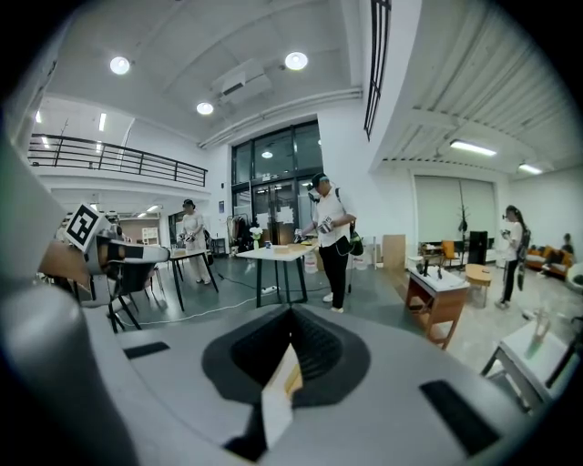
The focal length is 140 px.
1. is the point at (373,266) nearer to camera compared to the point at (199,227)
no
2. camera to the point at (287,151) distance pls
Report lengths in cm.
Maybe 411 centimeters.
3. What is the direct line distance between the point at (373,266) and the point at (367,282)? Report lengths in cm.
Somewhere around 100 centimeters.
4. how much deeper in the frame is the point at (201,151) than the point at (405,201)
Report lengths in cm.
Looks like 175 centimeters.
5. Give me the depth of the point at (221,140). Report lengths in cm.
Around 427 centimeters.
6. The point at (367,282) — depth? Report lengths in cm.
Approximately 215 centimeters.
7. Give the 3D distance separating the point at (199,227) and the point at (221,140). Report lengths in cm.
I'd say 408 centimeters.
